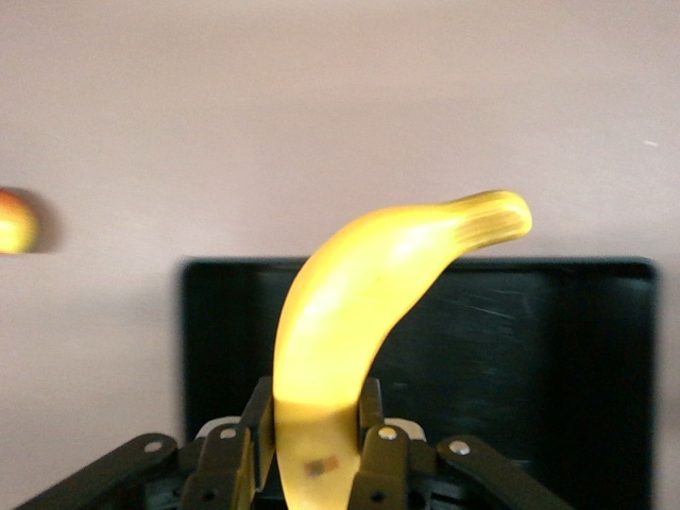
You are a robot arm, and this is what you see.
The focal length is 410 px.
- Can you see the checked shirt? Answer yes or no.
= no
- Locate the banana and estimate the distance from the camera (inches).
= <361, 309>, 5.3 inches
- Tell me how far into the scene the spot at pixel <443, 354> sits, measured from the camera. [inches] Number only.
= 14.3
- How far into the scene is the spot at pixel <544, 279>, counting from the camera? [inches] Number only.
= 13.9
